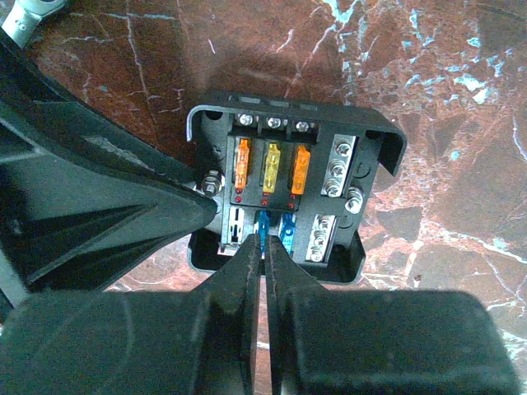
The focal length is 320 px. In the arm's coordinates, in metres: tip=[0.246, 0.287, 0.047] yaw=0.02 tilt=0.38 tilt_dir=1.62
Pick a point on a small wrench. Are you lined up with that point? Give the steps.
Small wrench: pixel (26, 14)
Where the gripper would land: (254, 226)
Gap right in the image ≈ -0.090 m
Gap up in the image ≈ 0.092 m
Image right, in the arm's axes = (cos(yaw), sin(yaw)) = (cos(0.02), sin(0.02)) = (1.000, 0.020)
Image up, in the arm's axes = (-sin(yaw), cos(yaw)) = (-0.020, 1.000)
Move = gap right · image right + gap up · image up = -0.090 · (1.000, 0.020) + 0.092 · (-0.020, 1.000) = (-0.092, 0.090) m
Target = tip + move = (0.246, 0.287) + (-0.092, 0.090) = (0.154, 0.377) m
Distance to move = √((-0.092)² + 0.090²) = 0.129 m
Lined up (within 0.02 m)? 0.129 ≥ 0.02, so no
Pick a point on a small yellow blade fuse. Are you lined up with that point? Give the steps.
Small yellow blade fuse: pixel (273, 156)
Where the gripper would land: (254, 226)
Gap right in the image ≈ 0.009 m
Gap up in the image ≈ 0.039 m
Image right, in the arm's axes = (cos(yaw), sin(yaw)) = (cos(0.02), sin(0.02)) = (1.000, 0.020)
Image up, in the arm's axes = (-sin(yaw), cos(yaw)) = (-0.020, 1.000)
Move = gap right · image right + gap up · image up = 0.009 · (1.000, 0.020) + 0.039 · (-0.020, 1.000) = (0.008, 0.039) m
Target = tip + move = (0.246, 0.287) + (0.008, 0.039) = (0.254, 0.326) m
Distance to move = √(0.008² + 0.039²) = 0.040 m
Lined up (within 0.02 m)? 0.040 ≥ 0.02, so no
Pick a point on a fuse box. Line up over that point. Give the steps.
Fuse box: pixel (297, 162)
Where the gripper would land: (254, 226)
Gap right in the image ≈ 0.019 m
Gap up in the image ≈ 0.037 m
Image right, in the arm's axes = (cos(yaw), sin(yaw)) = (cos(0.02), sin(0.02)) = (1.000, 0.020)
Image up, in the arm's axes = (-sin(yaw), cos(yaw)) = (-0.020, 1.000)
Move = gap right · image right + gap up · image up = 0.019 · (1.000, 0.020) + 0.037 · (-0.020, 1.000) = (0.018, 0.037) m
Target = tip + move = (0.246, 0.287) + (0.018, 0.037) = (0.264, 0.324) m
Distance to move = √(0.018² + 0.037²) = 0.041 m
Lined up before moving (within 0.02 m)? 0.041 ≥ 0.02, so no
